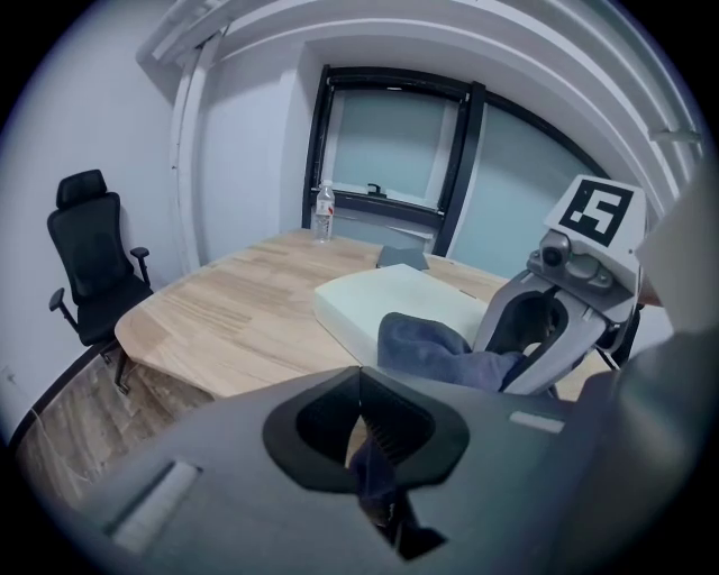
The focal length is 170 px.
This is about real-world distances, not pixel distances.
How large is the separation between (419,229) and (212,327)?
110.3 cm

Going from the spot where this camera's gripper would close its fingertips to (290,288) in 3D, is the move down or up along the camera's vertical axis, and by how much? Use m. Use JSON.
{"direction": "up", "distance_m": 0.046}

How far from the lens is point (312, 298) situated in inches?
12.54

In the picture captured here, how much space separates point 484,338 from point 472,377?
49mm

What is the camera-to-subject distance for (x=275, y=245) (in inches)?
21.42

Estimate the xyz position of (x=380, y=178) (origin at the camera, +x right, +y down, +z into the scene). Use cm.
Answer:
(13.5, -67.2, 96.6)

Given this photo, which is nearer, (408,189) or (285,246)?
(285,246)

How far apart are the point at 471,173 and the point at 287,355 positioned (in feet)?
3.769

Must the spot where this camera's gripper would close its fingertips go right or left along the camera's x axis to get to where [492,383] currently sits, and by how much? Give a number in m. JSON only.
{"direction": "right", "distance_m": 0.081}

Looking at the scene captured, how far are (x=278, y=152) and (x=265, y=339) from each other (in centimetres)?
92.8

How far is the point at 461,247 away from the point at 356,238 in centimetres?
72.0

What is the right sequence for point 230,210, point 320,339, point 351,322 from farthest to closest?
point 230,210, point 320,339, point 351,322

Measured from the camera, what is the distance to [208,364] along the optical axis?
15.9 centimetres

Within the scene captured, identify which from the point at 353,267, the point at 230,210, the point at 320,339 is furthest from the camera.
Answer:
the point at 230,210

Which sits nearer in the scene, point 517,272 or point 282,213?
point 282,213

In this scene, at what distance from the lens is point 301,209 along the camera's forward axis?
1.040 metres

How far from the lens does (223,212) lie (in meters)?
0.925

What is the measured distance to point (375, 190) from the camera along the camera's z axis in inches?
38.49

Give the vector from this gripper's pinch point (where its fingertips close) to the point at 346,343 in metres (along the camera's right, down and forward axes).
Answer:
(-0.024, 0.025, 0.108)

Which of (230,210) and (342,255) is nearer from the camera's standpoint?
(342,255)

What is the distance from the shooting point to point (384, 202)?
0.977 meters

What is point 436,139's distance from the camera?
78.2 centimetres

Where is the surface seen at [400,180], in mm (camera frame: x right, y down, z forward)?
(259, -649, 946)

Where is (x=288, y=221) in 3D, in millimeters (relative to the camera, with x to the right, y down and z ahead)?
(-423, -375, 941)

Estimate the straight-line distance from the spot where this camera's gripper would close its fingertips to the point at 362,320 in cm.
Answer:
9.2

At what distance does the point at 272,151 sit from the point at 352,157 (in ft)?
1.611

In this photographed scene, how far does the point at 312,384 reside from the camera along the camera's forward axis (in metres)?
0.080
